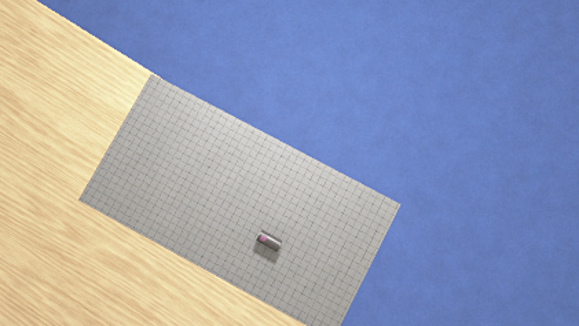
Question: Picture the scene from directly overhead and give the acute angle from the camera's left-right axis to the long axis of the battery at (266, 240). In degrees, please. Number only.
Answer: 29

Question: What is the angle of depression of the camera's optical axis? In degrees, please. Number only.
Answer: 82

